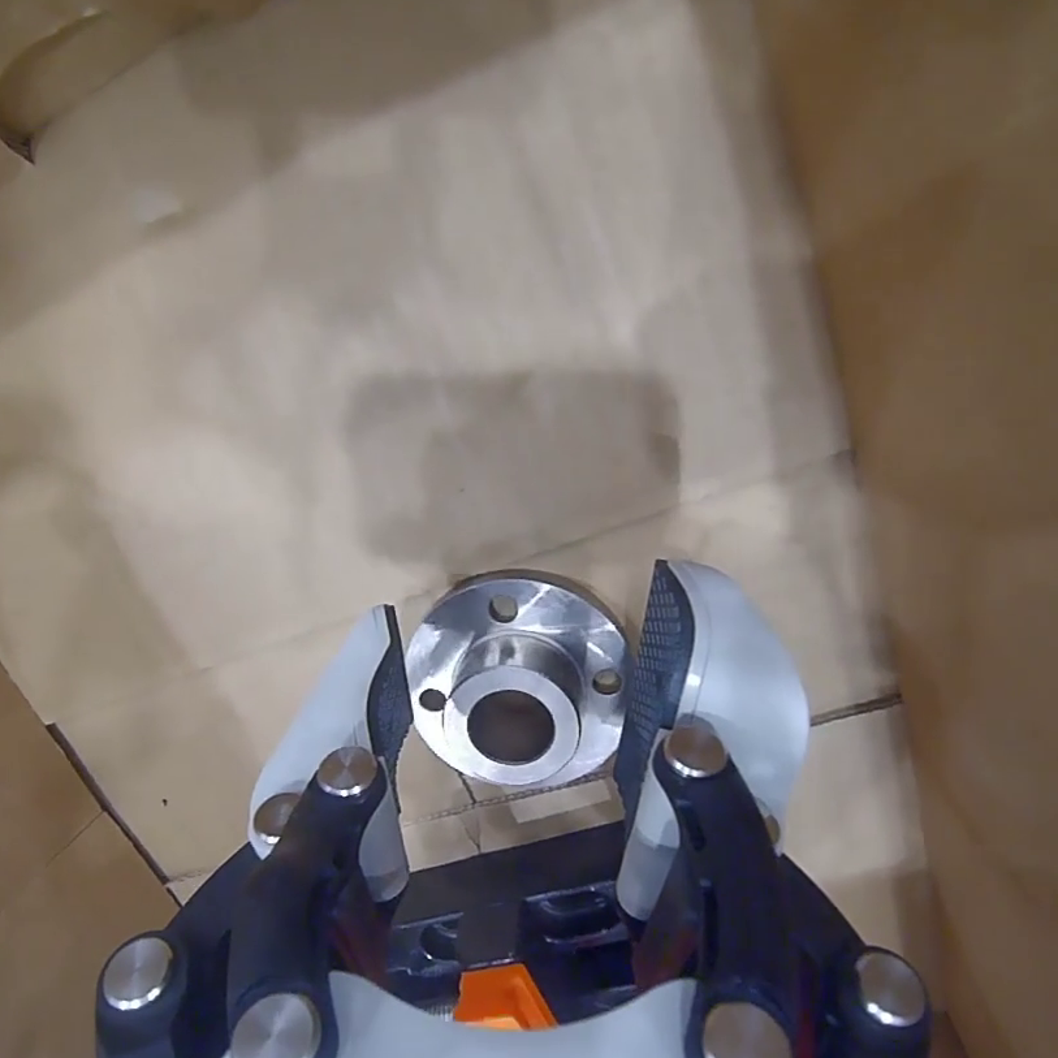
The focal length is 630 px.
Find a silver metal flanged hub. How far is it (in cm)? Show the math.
Location: (525, 686)
Endpoints: (515, 571), (515, 786)
Size in pixels = 786 - 571 = 215 px
True size ≈ 4.7 cm
Distance from the camera = focal length × true size / size in pixels = 630 × 4.7 / 215 = 13.8 cm
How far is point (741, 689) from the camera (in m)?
0.088
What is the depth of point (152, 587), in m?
0.163
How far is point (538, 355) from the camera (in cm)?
13.4
